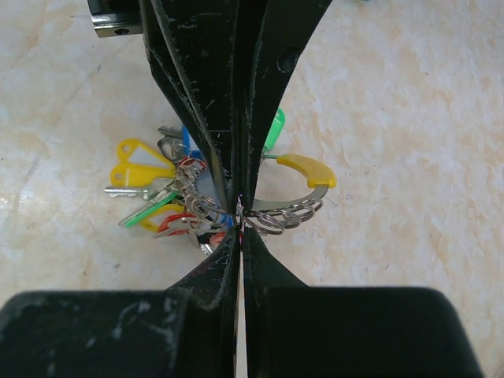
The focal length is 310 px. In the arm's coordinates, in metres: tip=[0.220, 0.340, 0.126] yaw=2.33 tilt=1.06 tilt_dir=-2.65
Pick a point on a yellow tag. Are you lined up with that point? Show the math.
Yellow tag: at (127, 173)
Spot straight below the gripper: (187, 232)
Error right in the image ≈ -0.046 m
Error up in the image ≈ 0.044 m
Image right, in the arm's axes = (cos(yaw), sin(yaw)) = (cos(2.33), sin(2.33)) = (-0.688, 0.725)
Image up, in the arm's axes = (-sin(yaw), cos(yaw)) = (-0.725, -0.688)
Move = error right · image right + error up · image up = -0.046 · (-0.688, 0.725) + 0.044 · (-0.725, -0.688) = (0.000, -0.064) m
Target = tip + move = (0.220, 0.340) + (0.000, -0.064) = (0.220, 0.276) m
Distance to move = √(0.000² + (-0.064)²) = 0.064 m
Lined up (within 0.02 m)? 0.064 ≥ 0.02, so no
